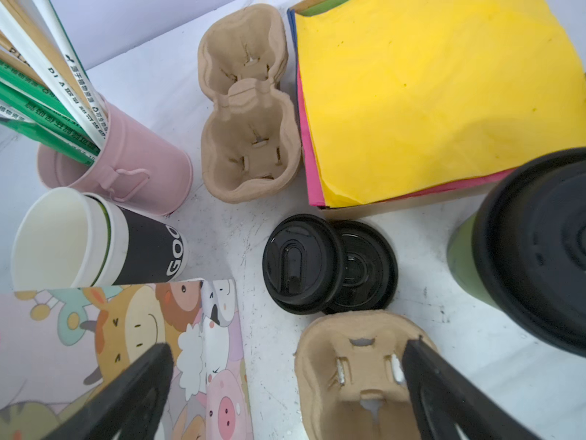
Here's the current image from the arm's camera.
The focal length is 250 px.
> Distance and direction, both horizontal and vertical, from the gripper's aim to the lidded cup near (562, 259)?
Jog 4.6 inches right and 1.0 inches up.
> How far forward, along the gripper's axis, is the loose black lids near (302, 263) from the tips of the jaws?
4.8 inches more.
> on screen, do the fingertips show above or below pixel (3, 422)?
In the image, the fingertips are above pixel (3, 422).
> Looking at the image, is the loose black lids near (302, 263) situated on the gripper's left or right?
Right, that's it.
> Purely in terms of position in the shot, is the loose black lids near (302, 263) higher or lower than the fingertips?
The loose black lids near (302, 263) is higher in the shot.
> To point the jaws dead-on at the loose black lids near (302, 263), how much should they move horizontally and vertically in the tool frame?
Move the gripper 0.6 inches right and 2.0 inches down.
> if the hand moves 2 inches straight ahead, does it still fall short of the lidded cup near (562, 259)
No.
